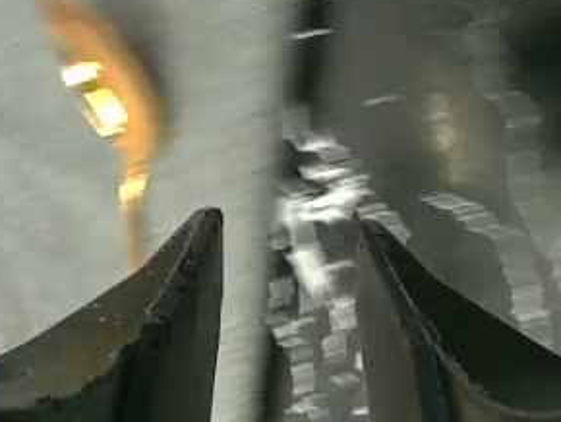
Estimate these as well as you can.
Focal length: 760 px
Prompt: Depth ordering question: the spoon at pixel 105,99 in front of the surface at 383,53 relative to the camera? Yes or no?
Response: no

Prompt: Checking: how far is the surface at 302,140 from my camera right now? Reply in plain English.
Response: From where the picture was taken, the surface at 302,140 is about 20.3 centimeters away.

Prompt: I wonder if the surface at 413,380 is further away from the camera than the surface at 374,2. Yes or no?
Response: no

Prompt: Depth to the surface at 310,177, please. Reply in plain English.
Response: From the viewpoint of this photo, the surface at 310,177 is 20.6 centimeters away.

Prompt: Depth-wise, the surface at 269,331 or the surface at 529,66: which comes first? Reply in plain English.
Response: In the depth comparison of the surface at 269,331 and the surface at 529,66, the closer one is the surface at 529,66.

